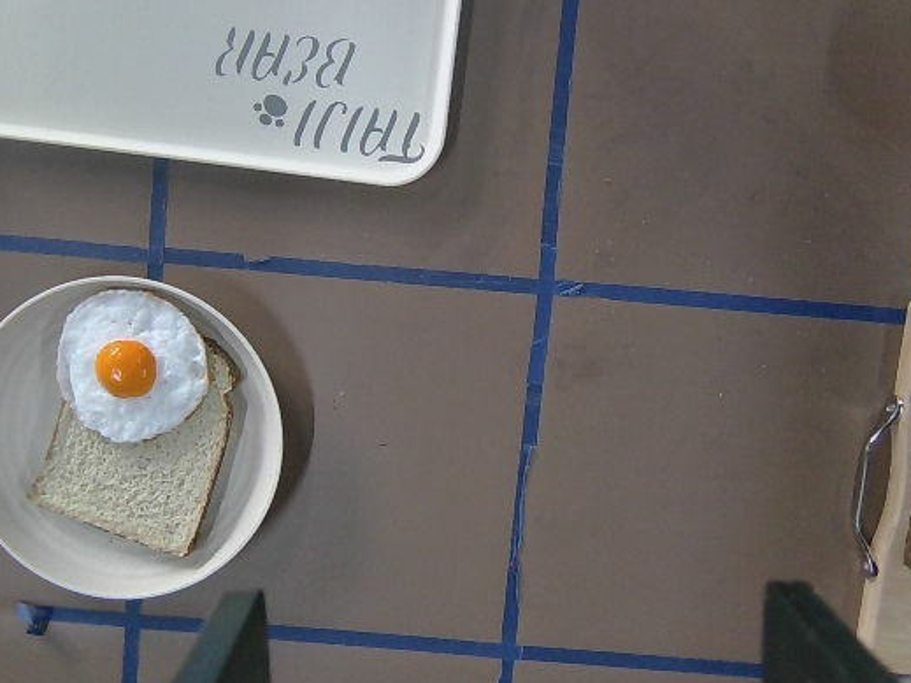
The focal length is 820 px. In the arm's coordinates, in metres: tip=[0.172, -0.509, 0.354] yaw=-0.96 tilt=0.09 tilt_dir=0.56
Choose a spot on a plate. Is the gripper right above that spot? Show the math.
Plate: at (11, 392)
Where the gripper would land: (468, 390)
Gap right in the image ≈ -0.285 m
Gap up in the image ≈ 0.005 m
Image right, in the arm's axes = (cos(yaw), sin(yaw)) = (cos(-0.96), sin(-0.96)) = (0.574, -0.819)
Image up, in the arm's axes = (-sin(yaw), cos(yaw)) = (0.819, 0.574)
Move = gap right × image right + gap up × image up = -0.285 × (0.574, -0.819) + 0.005 × (0.819, 0.574) = (-0.159, 0.236) m
Target = tip + move = (0.172, -0.509) + (-0.159, 0.236) = (0.013, -0.273) m
Distance to move = √((-0.159)² + 0.236²) = 0.285 m
Lined up (within 0.02 m)? 0.285 ≥ 0.02, so no
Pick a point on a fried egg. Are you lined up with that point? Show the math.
Fried egg: at (132, 357)
Where the gripper would land: (468, 390)
Gap right in the image ≈ -0.198 m
Gap up in the image ≈ 0.028 m
Image right, in the arm's axes = (cos(yaw), sin(yaw)) = (cos(-0.96), sin(-0.96)) = (0.574, -0.819)
Image up, in the arm's axes = (-sin(yaw), cos(yaw)) = (0.819, 0.574)
Move = gap right × image right + gap up × image up = -0.198 × (0.574, -0.819) + 0.028 × (0.819, 0.574) = (-0.091, 0.178) m
Target = tip + move = (0.172, -0.509) + (-0.091, 0.178) = (0.081, -0.331) m
Distance to move = √((-0.091)² + 0.178²) = 0.200 m
Lined up (within 0.02 m)? 0.200 ≥ 0.02, so no
